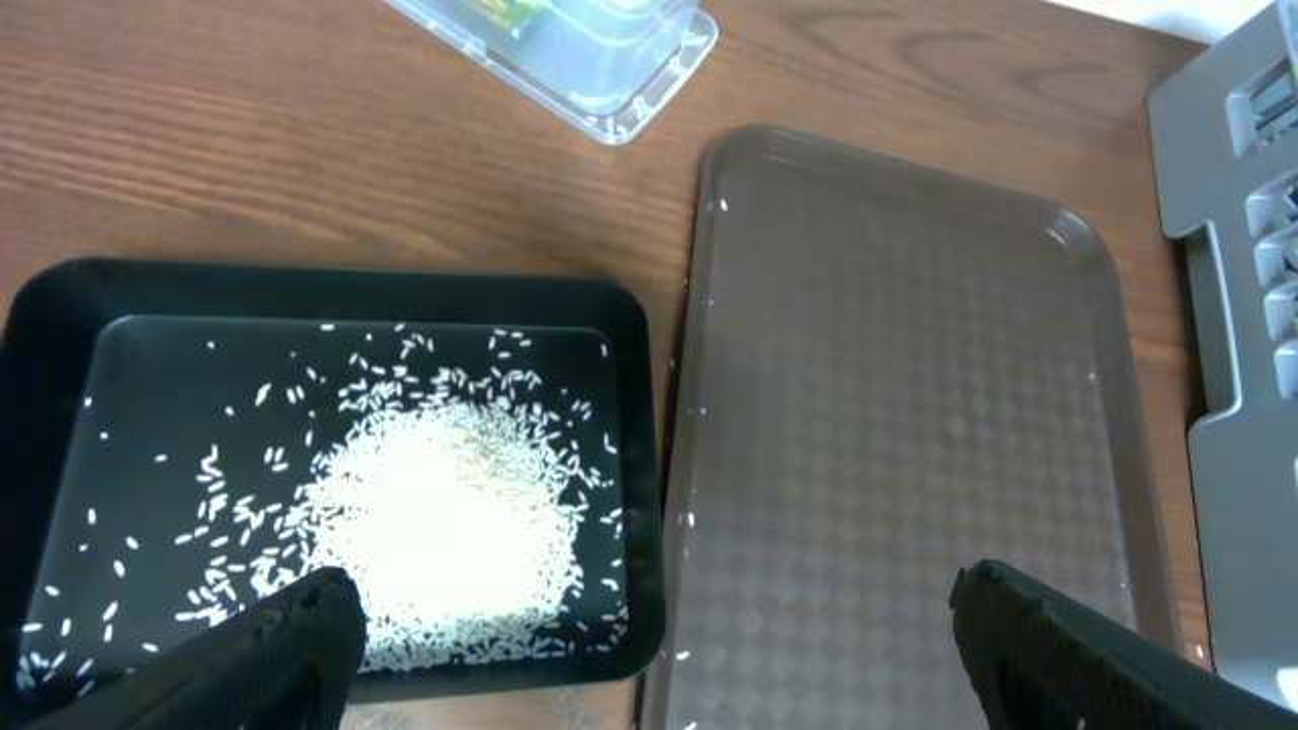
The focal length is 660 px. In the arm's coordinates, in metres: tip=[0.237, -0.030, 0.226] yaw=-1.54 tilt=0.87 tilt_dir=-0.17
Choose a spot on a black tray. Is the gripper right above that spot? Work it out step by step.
Black tray: pixel (124, 317)
Going straight down, the gripper lands at: (532, 622)
Error right in the picture ≈ -0.205 m
Error up in the picture ≈ 0.131 m
Picture right, in the arm's axes = (cos(yaw), sin(yaw)) = (cos(-1.54), sin(-1.54)) = (0.031, -1.000)
Picture up, in the arm's axes = (-sin(yaw), cos(yaw)) = (1.000, 0.031)
Move = error right × picture right + error up × picture up = -0.205 × (0.031, -1.000) + 0.131 × (1.000, 0.031) = (0.125, 0.209) m
Goal = tip + move = (0.237, -0.030) + (0.125, 0.209) = (0.362, 0.179) m
Distance to move = √(0.125² + 0.209²) = 0.244 m
Lined up (within 0.02 m)? 0.244 ≥ 0.02, so no
